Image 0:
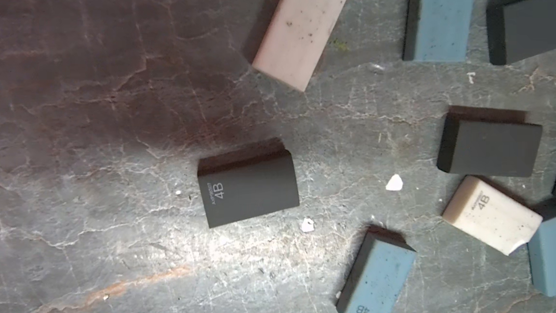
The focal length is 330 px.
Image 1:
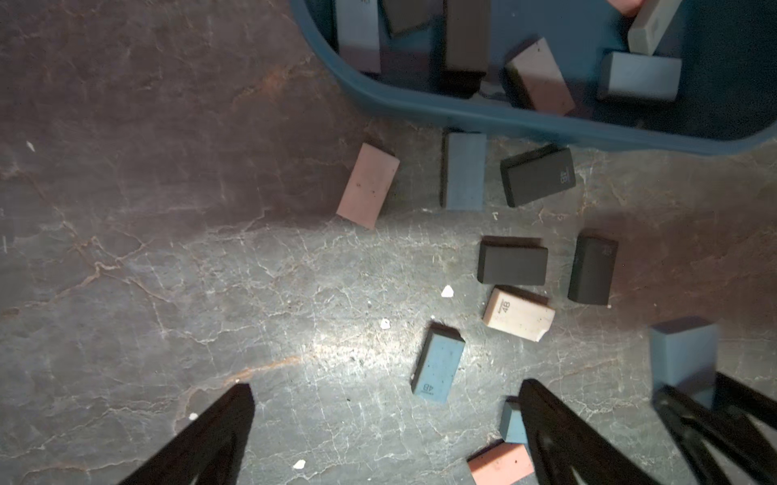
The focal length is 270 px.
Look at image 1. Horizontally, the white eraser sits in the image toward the right.
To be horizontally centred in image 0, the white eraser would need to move left.
